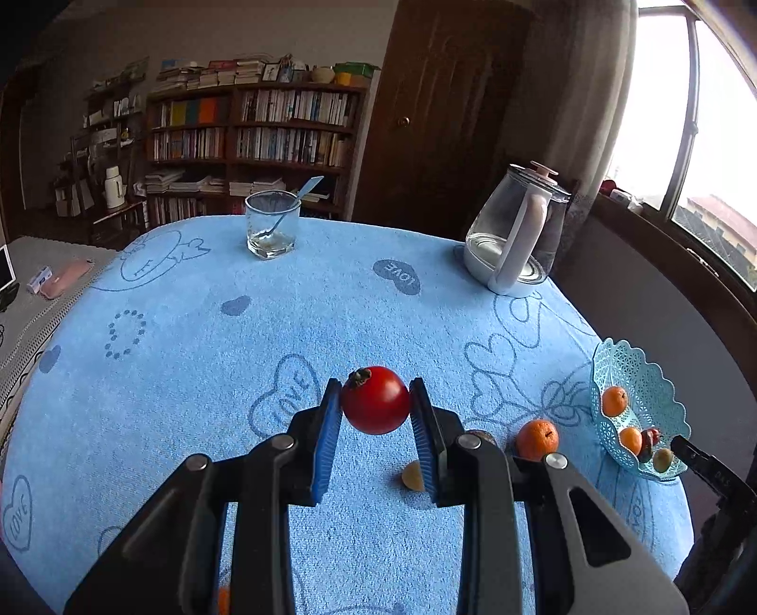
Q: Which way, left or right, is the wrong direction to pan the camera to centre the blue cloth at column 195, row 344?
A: Right.
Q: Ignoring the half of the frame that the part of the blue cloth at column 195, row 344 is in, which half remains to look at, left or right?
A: Right.
